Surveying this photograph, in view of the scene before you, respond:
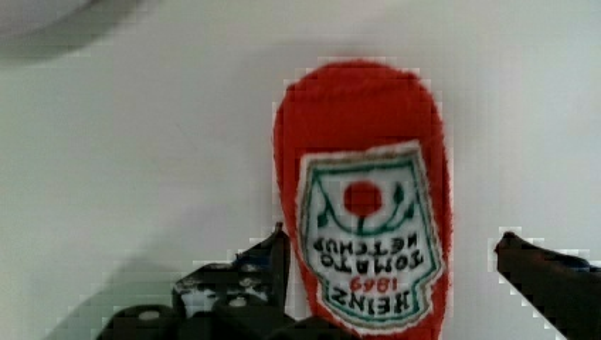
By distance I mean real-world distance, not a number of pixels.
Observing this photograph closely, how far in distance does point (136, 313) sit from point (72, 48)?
0.125 meters

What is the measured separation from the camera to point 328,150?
5.88 inches

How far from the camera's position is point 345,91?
149mm

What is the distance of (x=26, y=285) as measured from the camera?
16.8cm

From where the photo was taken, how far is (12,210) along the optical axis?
0.170 meters

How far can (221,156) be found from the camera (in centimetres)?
17.5

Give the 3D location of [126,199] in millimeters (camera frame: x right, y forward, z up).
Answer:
(-71, 172, -13)

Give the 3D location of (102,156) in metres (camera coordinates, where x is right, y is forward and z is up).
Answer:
(-0.080, 0.173, 0.003)

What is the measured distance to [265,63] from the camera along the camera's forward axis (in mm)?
179

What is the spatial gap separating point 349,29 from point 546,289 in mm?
120

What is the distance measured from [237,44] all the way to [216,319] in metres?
0.116

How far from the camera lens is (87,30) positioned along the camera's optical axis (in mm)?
176

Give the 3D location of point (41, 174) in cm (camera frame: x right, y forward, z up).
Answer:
(-10.4, 17.1, -0.4)

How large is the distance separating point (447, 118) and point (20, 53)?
17.5 cm

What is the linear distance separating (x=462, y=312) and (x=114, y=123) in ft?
0.530

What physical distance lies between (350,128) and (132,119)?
0.088 metres

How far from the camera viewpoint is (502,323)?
0.184m

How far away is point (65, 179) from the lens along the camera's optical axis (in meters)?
0.172
